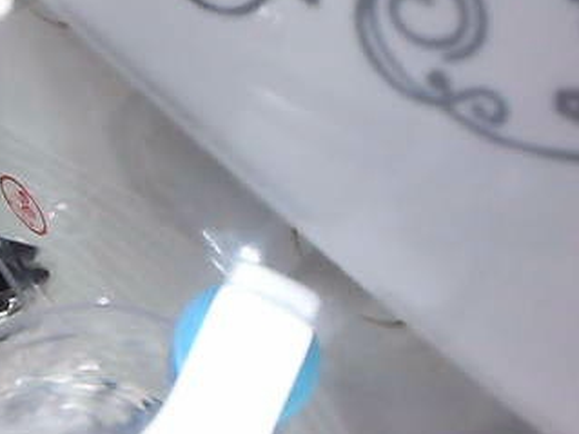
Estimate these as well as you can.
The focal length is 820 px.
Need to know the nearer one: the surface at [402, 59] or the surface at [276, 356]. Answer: The surface at [402, 59].
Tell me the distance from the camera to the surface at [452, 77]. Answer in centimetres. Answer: 7.6 centimetres.
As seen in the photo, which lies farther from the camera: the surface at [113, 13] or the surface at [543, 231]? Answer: The surface at [113, 13].
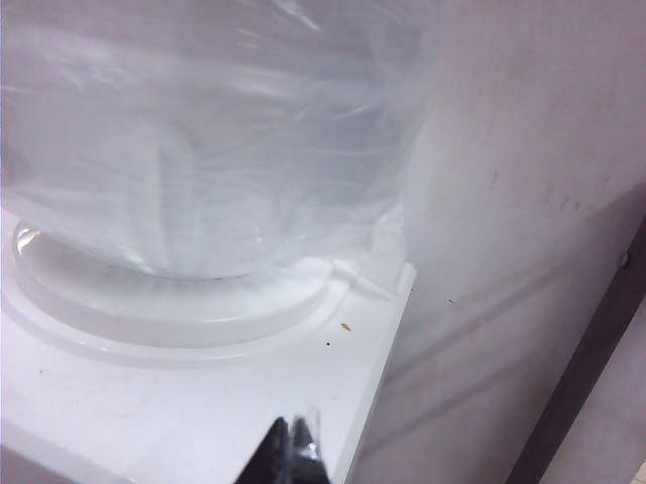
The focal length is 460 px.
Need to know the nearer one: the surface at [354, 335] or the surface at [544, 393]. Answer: The surface at [354, 335].
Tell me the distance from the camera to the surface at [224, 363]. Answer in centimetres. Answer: 23.2 centimetres.
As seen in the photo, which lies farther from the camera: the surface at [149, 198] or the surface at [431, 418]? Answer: The surface at [431, 418].
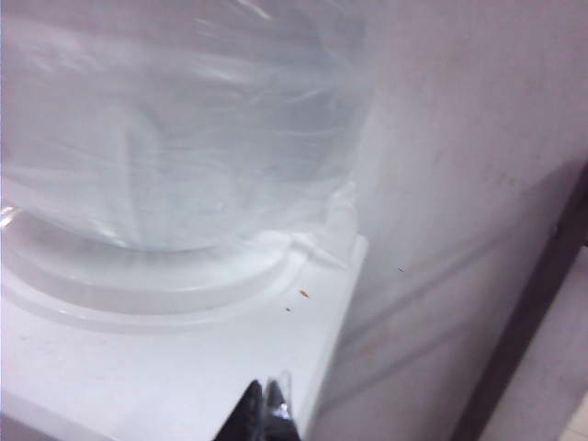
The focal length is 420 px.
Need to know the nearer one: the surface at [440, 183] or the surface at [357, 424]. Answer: The surface at [440, 183].
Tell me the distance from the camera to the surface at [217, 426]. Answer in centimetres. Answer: 18.1 centimetres.
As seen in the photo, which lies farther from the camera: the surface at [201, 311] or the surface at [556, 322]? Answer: The surface at [556, 322].
